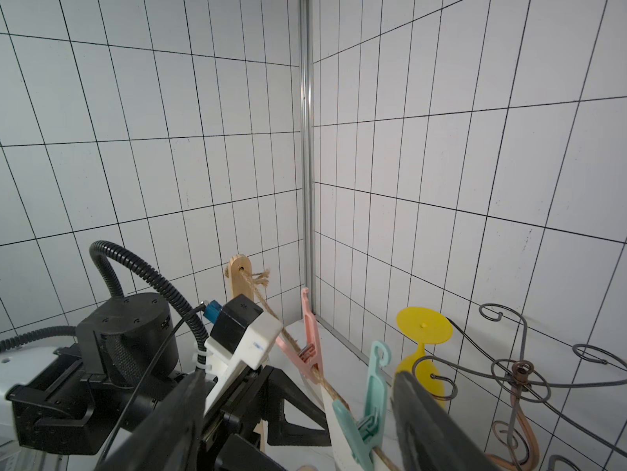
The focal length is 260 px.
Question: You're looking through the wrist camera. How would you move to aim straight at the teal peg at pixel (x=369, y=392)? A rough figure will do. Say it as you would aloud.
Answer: right by forty-four millimetres; down by sixty-six millimetres

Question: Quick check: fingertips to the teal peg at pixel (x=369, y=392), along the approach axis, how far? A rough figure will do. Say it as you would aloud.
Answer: forty-four millimetres

